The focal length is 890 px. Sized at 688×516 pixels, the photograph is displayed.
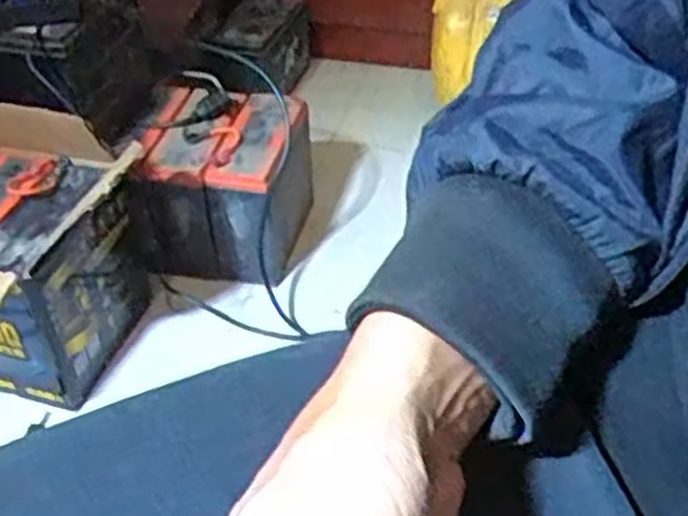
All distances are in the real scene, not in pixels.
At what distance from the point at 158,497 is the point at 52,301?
1.674 feet

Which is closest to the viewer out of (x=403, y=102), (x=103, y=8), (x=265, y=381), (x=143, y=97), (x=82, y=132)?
(x=265, y=381)

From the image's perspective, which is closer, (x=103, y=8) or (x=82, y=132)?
(x=82, y=132)

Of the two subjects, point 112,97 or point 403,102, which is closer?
point 112,97

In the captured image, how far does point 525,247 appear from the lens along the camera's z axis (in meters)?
0.32

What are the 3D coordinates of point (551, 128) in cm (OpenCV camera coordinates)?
(7.6, -4.7, 32.9)

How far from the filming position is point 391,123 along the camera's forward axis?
1.38 meters

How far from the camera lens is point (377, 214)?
1186mm

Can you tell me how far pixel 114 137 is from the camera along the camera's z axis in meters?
1.06

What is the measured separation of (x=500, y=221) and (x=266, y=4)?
42.62 inches

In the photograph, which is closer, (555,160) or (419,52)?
(555,160)

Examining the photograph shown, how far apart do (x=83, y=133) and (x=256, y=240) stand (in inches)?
10.55

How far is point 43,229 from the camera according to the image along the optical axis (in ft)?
2.81

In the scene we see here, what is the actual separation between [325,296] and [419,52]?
0.55 meters

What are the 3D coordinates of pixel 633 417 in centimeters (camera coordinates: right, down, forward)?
(11.3, 6.3, 35.3)

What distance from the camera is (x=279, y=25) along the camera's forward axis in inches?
52.76

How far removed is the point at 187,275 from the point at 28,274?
0.30m

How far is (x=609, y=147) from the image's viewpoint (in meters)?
0.33

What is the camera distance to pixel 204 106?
106.2 cm

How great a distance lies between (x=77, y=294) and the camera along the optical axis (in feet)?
2.94

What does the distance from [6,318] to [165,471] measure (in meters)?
0.52

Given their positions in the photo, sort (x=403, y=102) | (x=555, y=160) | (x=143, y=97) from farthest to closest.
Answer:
1. (x=403, y=102)
2. (x=143, y=97)
3. (x=555, y=160)

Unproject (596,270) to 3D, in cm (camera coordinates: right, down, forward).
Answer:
(9.3, 0.5, 33.3)
